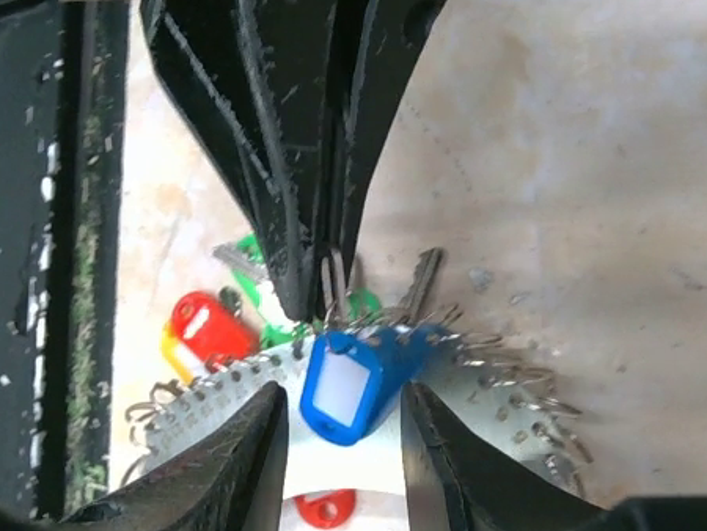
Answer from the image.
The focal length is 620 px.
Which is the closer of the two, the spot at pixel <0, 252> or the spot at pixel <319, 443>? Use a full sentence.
Comparing the spot at pixel <0, 252> with the spot at pixel <319, 443>, the nearer to the camera is the spot at pixel <319, 443>.
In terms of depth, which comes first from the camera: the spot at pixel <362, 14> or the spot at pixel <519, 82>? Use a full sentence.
Between the spot at pixel <362, 14> and the spot at pixel <519, 82>, the one closer to the camera is the spot at pixel <362, 14>.
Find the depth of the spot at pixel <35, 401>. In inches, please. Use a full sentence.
Seen from the camera, the spot at pixel <35, 401> lies at a depth of 11.2 inches.
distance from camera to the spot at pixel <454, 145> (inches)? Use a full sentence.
The distance between the lens and the spot at pixel <454, 145> is 8.9 inches.
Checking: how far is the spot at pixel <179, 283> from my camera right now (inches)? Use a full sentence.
From the viewpoint of this photo, the spot at pixel <179, 283> is 10.4 inches away.
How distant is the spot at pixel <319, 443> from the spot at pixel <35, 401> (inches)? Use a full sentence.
Between the spot at pixel <35, 401> and the spot at pixel <319, 443>, the distance is 6.5 inches.
